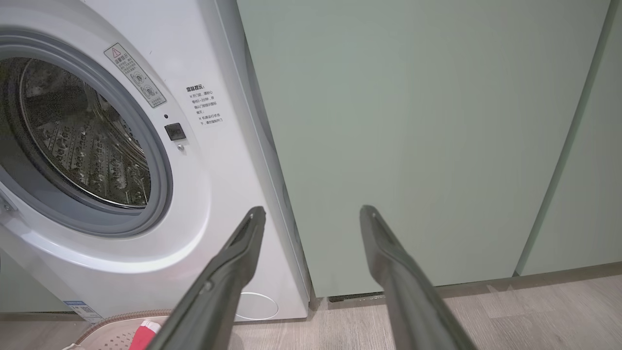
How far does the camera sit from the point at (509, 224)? 16.2 in
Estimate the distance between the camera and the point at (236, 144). 12.7 in
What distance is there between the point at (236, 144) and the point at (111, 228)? 13.3 in
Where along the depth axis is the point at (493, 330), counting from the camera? 19.1 in
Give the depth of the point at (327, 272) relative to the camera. 19.0 in
